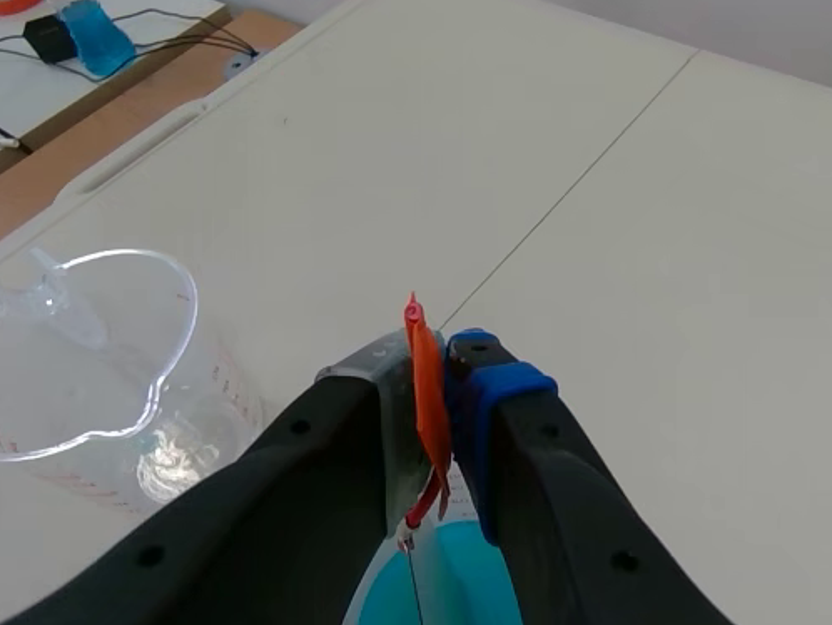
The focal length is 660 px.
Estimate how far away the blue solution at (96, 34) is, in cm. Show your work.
Real size ≈ 5.4 cm
Edge pixels: (77, 47), (112, 24)
Size in the image = √((112 − 77)² + (47 − 24)²) = 42 px
Depth = focal length × real size / size in the image = 660 × 5.4 / 42 = 84.9 cm
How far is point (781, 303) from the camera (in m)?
0.326
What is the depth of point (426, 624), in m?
0.234
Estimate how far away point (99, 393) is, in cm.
28.5
